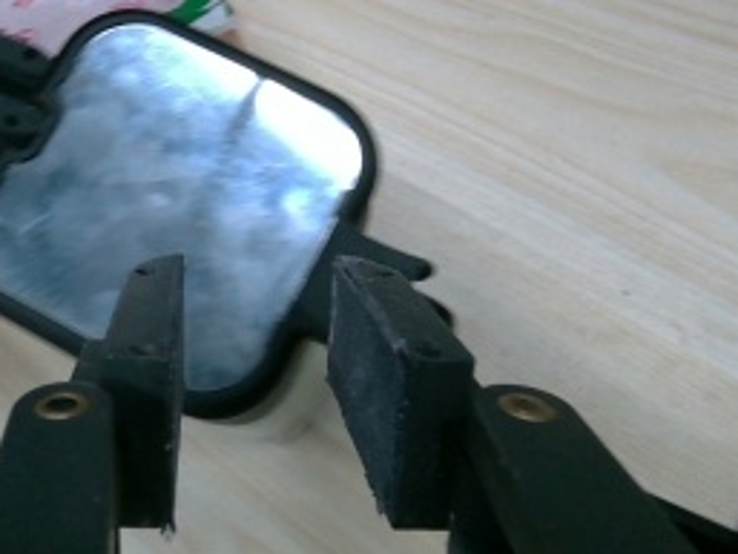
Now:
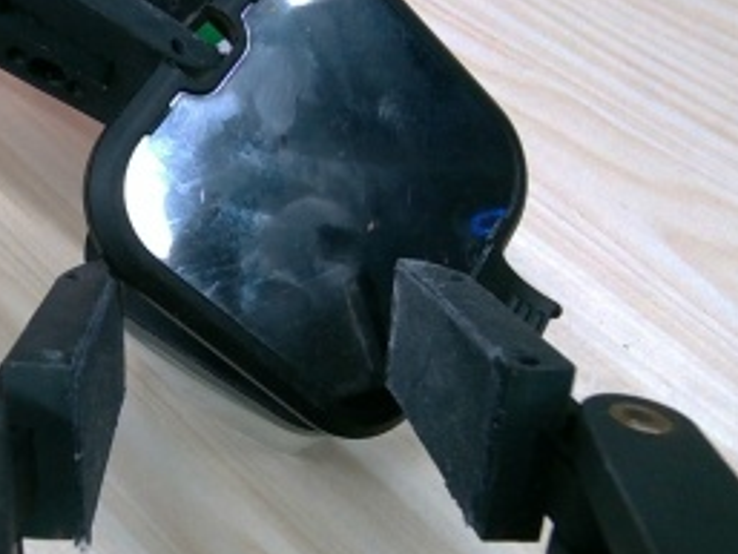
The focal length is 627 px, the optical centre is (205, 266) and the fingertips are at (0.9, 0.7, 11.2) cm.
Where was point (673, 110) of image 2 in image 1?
[664, 29]
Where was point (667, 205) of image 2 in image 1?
[665, 133]
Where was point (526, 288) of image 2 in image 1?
[393, 254]
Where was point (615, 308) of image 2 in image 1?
[611, 254]
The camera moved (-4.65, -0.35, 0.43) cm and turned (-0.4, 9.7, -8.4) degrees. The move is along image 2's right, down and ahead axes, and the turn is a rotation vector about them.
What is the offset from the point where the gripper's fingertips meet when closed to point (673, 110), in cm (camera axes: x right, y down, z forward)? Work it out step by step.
Match in image 1: (664, 29)
Lens distortion: small
Corrected for the turn = (664, 29) rotated by (0.4, -9.7, 8.4) degrees = (544, 104)
Parallax in x = 544 - 673 = -129 px
Pixels from centre = 544 - 205 = 339 px
Depth = (focal length × move right - pixels from centre × move ahead) / parallax = (627 × (-4.65) - 339 × 0.43) / (-129) = (-2915.55 - 145.77) / (-129) = -3061.32 / (-129) = 23.7 cm
Right of the camera ≈ 17.9 cm
Down from the camera ≈ -6.0 cm
Offset = (right, down, depth) - fingertips = (17.9, -6.0, 23.7) - (0.9, 0.7, 11.2) = (17.0, -6.7, 12.5) cm
Is that point where the fingertips would close? no
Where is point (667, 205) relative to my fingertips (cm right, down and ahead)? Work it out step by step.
Match in image 1: (665, 133)
Lens distortion: small
Corrected for the turn = (665, 133) rotated by (0.4, -9.7, 8.4) degrees = (532, 197)
Parallax in x = 532 - 667 = -135 px
Pixels from centre = 532 - 205 = 327 px
Depth = (focal length × move right - pixels from centre × move ahead) / parallax = (627 × (-4.65) - 327 × 0.43) / (-135) = (-2915.55 - 140.61) / (-135) = -3056.16 / (-135) = 22.6 cm
Right of the camera ≈ 16.8 cm
Down from the camera ≈ -2.2 cm
Offset = (right, down, depth) - fingertips = (16.8, -2.2, 22.6) - (0.9, 0.7, 11.2) = (15.9, -2.9, 11.4) cm
Is that point where the fingertips would close? no
